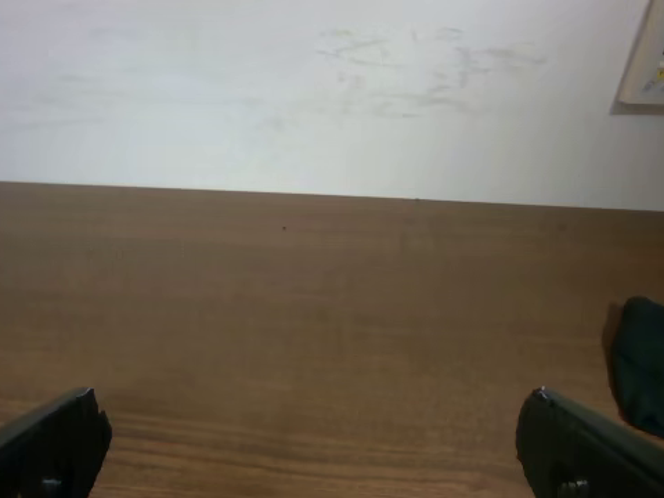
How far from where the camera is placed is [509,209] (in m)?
0.612

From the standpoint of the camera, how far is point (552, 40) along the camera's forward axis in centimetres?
52.7

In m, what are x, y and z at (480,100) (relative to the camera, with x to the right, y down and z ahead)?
(0.183, -0.184, 0.561)

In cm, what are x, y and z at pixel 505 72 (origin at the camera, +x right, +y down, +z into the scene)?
(20.7, -21.2, 54.5)

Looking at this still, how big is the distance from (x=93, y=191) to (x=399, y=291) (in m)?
0.443

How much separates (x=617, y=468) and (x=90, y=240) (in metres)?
0.525

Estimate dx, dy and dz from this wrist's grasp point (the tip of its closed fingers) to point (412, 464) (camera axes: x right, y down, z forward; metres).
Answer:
(0.054, 0.096, 0.180)

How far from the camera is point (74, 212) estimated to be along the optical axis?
1.783ft

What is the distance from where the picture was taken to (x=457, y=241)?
0.526m

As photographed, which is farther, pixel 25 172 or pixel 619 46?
pixel 25 172

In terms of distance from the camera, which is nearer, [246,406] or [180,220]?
[246,406]

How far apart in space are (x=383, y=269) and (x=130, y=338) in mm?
249

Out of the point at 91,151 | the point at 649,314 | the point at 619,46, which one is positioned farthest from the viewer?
the point at 91,151

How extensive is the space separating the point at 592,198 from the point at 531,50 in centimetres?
22.3

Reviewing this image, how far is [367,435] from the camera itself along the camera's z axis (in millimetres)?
290

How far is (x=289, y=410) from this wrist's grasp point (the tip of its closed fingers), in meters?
0.223

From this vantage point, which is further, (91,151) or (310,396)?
(91,151)

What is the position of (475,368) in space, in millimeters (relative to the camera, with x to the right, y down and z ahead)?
(109, 92, 349)

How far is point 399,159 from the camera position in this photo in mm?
601

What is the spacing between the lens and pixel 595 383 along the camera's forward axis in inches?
13.48

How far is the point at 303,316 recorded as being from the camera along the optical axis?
1.291ft

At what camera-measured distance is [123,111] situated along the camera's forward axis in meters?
0.570

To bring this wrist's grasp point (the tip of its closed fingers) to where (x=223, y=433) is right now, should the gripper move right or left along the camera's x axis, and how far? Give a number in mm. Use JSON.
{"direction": "left", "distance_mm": 65}

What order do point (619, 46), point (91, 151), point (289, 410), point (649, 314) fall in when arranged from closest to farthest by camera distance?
point (289, 410) → point (649, 314) → point (619, 46) → point (91, 151)

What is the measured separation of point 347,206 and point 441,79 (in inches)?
7.62

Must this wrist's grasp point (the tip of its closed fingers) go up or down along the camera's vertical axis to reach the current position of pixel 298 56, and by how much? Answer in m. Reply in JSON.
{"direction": "up", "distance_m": 0.267}

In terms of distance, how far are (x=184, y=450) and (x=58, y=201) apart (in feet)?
1.447
